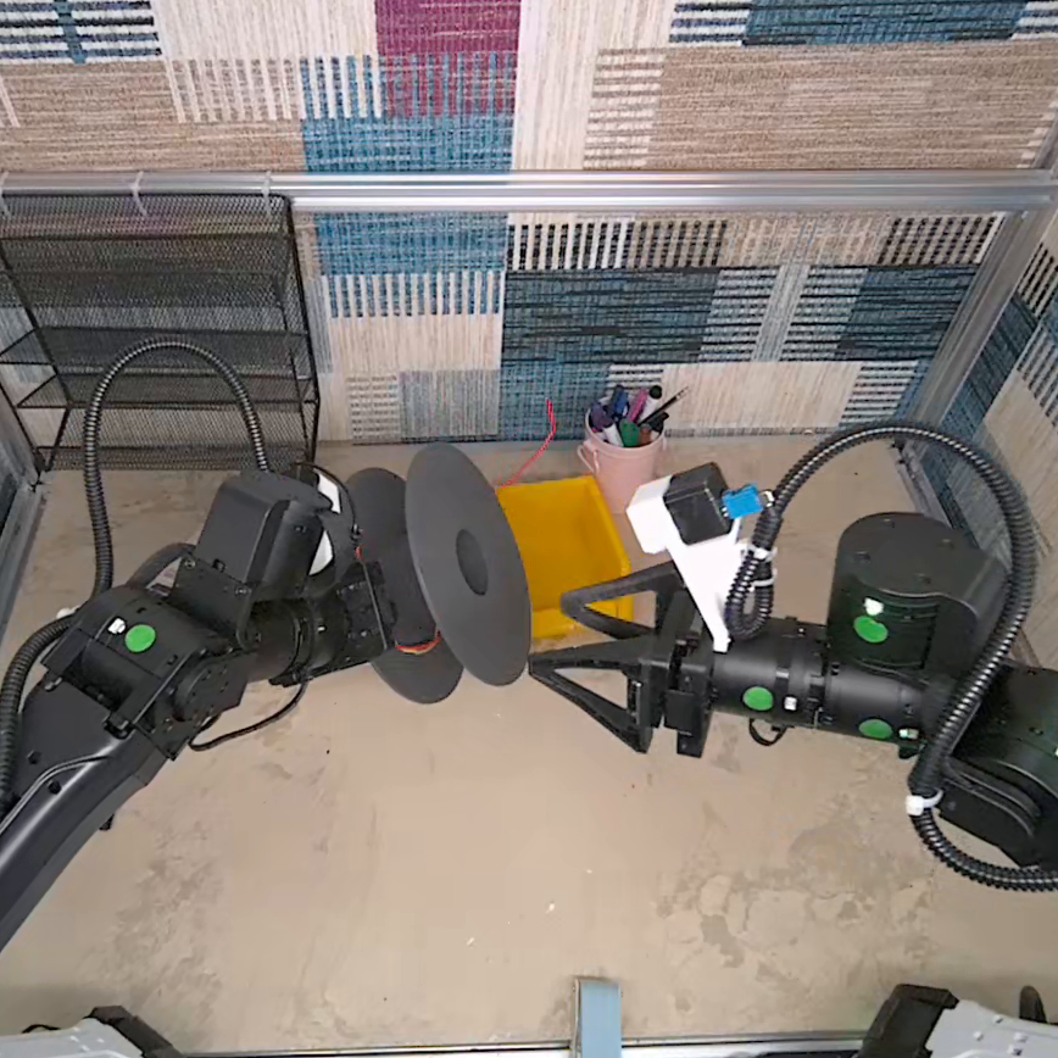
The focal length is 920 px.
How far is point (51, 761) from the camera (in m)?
0.44
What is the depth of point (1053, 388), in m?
1.01
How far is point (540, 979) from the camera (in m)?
0.81
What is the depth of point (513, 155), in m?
0.97
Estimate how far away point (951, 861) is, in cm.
42.6
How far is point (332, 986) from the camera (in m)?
0.81
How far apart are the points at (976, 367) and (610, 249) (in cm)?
49.4
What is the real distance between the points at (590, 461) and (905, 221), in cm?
44.0
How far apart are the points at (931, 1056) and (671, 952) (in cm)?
23.7
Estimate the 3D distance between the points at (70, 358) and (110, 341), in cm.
5.6
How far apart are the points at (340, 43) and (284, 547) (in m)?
0.59
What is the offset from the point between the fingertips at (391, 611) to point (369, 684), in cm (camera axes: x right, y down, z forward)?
-1.5, 5.2, -3.0
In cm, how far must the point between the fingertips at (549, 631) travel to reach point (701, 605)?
10.5
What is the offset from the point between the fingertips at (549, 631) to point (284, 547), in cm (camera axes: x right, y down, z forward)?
-15.3, -5.1, -3.8
